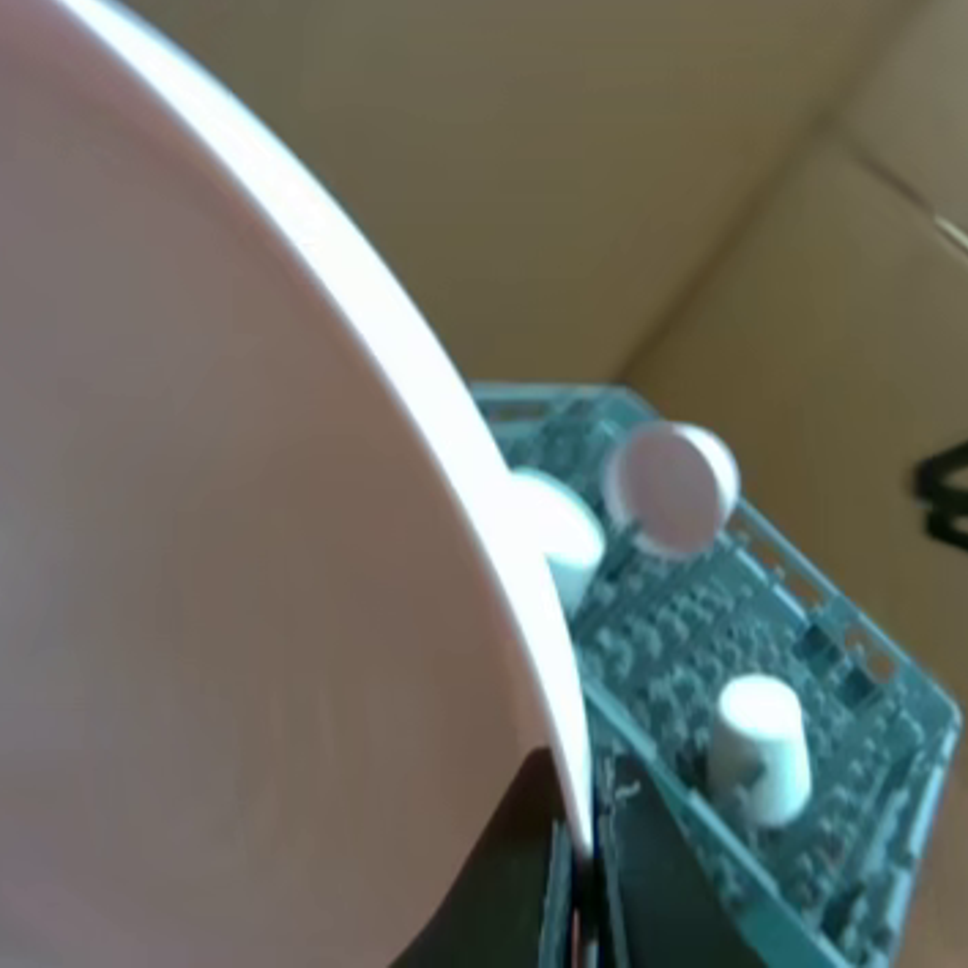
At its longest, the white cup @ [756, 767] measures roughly 10.5 centimeters.
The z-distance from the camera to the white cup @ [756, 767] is 60.2 centimeters.
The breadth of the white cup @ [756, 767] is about 6.7 centimeters.
